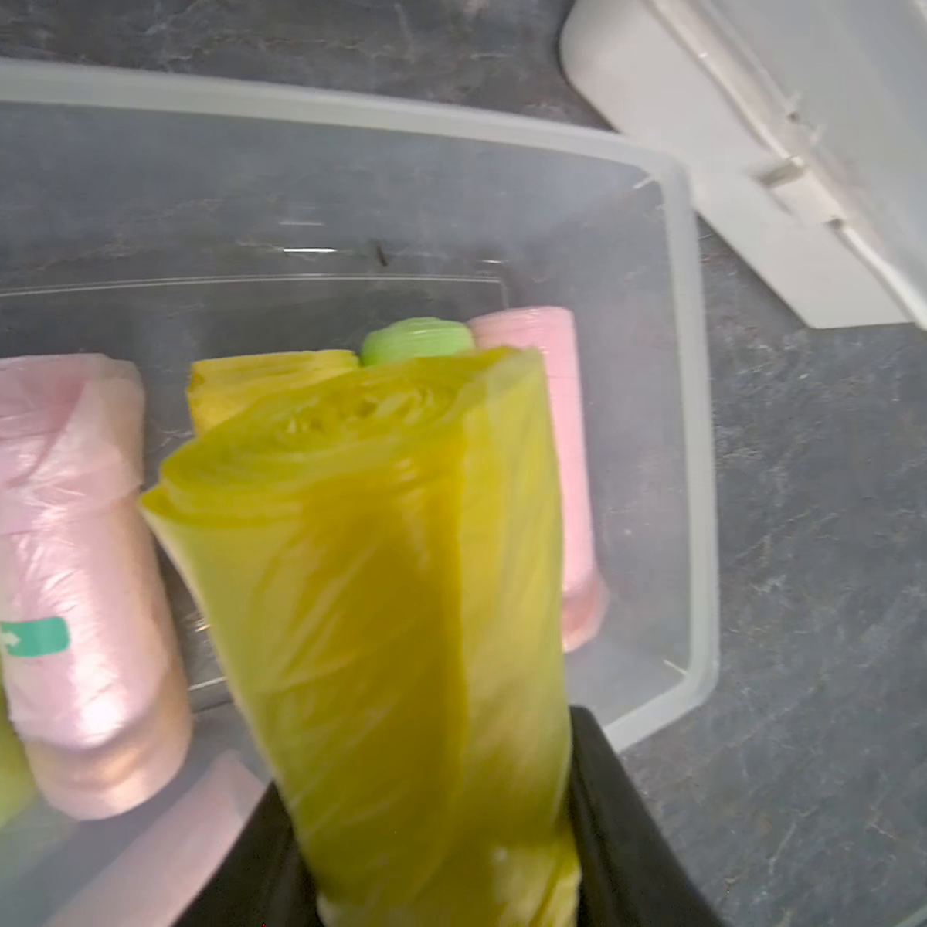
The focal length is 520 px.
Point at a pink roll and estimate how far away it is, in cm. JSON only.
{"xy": [39, 419], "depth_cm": 14.2}
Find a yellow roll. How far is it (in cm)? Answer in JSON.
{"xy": [230, 381], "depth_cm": 16.8}
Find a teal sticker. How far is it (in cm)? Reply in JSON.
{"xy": [29, 639], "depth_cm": 14.9}
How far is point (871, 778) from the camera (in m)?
0.417
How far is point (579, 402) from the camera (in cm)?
22.5
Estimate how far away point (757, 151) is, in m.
0.239
